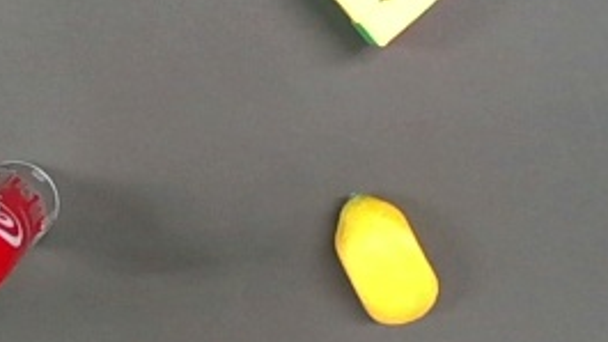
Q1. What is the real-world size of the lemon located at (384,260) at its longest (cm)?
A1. 8.2 cm

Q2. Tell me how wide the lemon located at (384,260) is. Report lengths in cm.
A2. 4.7 cm

